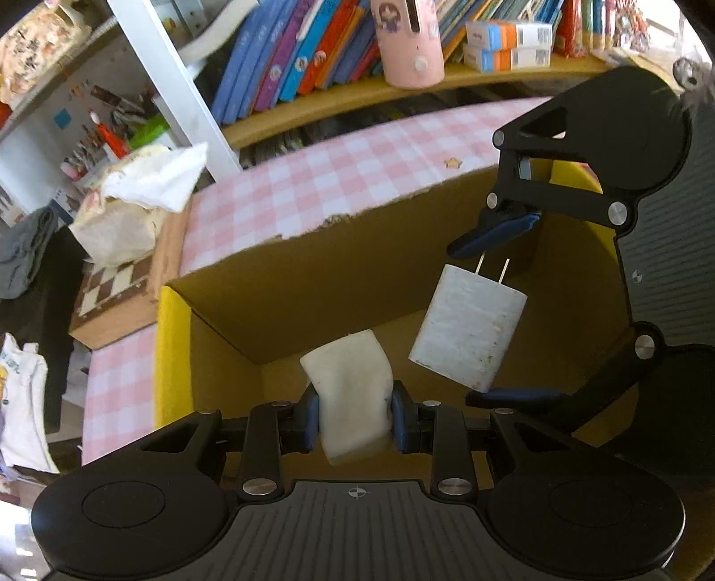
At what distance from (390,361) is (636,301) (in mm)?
178

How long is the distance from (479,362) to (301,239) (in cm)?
10.4

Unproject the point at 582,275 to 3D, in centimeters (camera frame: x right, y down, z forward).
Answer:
(13.5, -2.0, 16.8)

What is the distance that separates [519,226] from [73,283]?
2.011 ft

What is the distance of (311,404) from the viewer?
115 mm

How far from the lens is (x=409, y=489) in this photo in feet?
0.192

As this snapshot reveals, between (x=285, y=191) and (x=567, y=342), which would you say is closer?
(x=567, y=342)

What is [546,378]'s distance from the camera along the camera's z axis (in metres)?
0.202

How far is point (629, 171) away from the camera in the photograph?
0.221ft

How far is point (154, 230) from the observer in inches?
11.27

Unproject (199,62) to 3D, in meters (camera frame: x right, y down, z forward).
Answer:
(-0.214, -0.329, 0.317)

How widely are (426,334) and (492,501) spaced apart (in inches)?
4.18

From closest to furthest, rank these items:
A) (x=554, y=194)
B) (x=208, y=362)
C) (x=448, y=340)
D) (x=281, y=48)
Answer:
1. (x=554, y=194)
2. (x=448, y=340)
3. (x=208, y=362)
4. (x=281, y=48)

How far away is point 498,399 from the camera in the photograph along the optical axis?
132mm

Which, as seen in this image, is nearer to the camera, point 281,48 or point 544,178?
point 544,178

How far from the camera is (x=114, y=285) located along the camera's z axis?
289 mm

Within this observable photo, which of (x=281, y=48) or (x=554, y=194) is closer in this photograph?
(x=554, y=194)

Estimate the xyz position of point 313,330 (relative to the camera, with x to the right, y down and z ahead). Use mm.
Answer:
(-32, 15, 231)

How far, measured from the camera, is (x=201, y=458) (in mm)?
67

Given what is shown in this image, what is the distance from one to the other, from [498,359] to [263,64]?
18.81 inches

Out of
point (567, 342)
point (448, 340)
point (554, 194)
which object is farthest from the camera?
point (567, 342)

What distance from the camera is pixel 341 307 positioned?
0.217 m

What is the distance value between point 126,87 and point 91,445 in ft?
2.044
